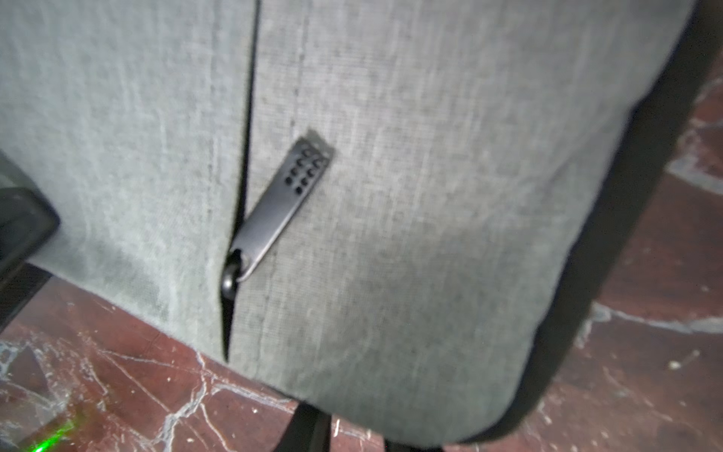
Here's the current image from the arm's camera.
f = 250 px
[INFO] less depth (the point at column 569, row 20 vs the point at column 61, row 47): the point at column 569, row 20
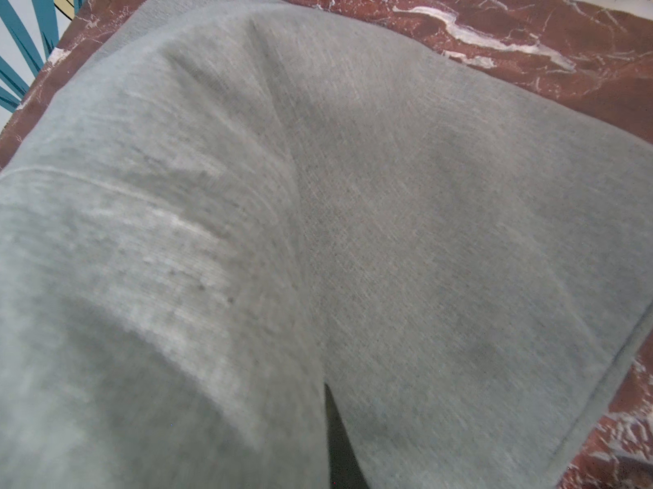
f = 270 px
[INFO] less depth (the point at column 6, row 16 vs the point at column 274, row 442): the point at column 274, row 442
